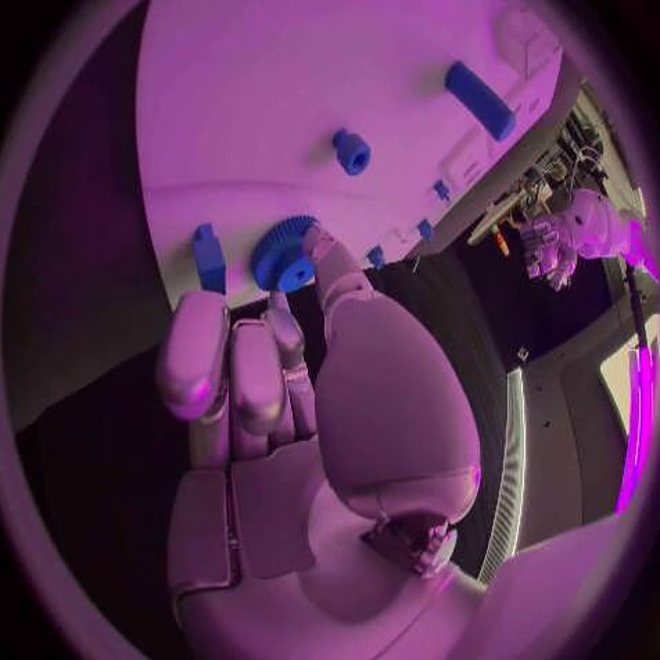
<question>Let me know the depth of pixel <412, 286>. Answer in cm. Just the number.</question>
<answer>105.2</answer>
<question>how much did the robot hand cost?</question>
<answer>i can't tell what the robot hand cost from a photo.</answer>
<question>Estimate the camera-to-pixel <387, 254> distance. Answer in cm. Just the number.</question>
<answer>28.4</answer>
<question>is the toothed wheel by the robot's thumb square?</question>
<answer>no, the toothed wheel by the thumb is round.</answer>
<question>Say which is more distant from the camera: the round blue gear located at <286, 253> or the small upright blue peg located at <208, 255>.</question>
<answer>round blue gear</answer>
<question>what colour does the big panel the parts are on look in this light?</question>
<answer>it looks pinkish purple.</answer>
